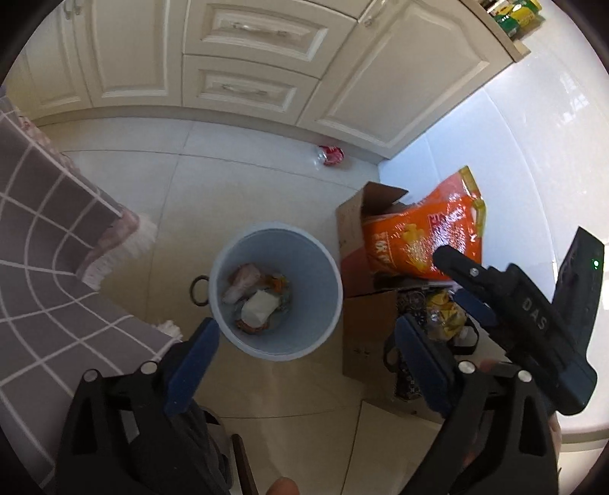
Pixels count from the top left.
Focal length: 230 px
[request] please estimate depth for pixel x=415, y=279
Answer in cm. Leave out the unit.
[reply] 63.7
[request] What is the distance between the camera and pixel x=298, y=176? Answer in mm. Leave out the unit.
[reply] 779
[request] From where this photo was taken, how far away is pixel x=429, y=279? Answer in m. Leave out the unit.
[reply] 0.593
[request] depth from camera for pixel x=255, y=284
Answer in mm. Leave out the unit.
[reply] 604
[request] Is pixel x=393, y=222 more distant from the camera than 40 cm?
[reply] yes
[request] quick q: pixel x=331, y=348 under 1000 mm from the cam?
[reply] yes
